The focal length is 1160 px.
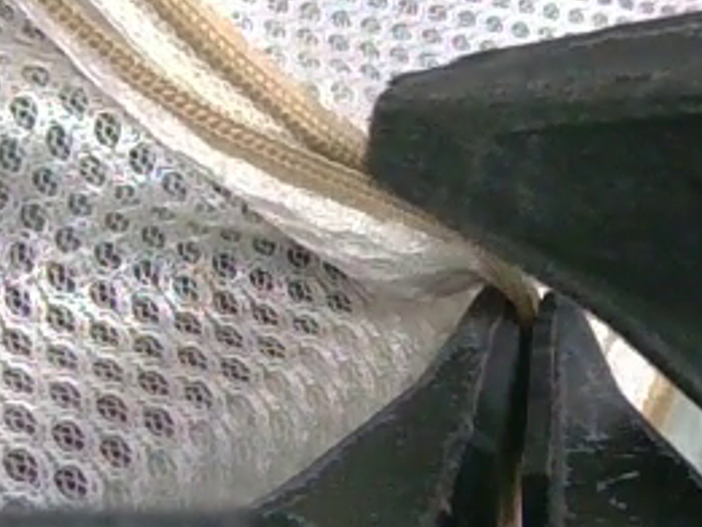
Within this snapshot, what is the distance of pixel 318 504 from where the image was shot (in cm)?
8.4

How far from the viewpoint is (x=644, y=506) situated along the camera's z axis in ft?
0.262

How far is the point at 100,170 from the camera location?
0.435 feet

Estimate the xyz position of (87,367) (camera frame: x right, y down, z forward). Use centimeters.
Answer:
(-2.8, 1.1, 14.0)

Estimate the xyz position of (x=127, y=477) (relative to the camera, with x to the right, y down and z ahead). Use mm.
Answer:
(-25, 24, 144)

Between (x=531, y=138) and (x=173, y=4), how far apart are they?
43mm

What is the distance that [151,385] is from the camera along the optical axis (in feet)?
0.467

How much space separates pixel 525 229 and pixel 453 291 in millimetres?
35

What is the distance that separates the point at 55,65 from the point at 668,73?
0.071 metres

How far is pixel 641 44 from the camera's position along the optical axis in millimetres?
90

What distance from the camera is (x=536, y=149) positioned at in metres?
0.098

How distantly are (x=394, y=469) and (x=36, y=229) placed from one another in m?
0.062

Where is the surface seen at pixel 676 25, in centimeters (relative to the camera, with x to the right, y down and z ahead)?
(2.6, -1.9, 8.9)

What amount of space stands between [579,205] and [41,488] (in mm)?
74

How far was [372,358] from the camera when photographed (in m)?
0.143

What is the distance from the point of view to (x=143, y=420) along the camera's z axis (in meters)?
0.143

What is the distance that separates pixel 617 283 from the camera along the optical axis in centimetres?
10.4
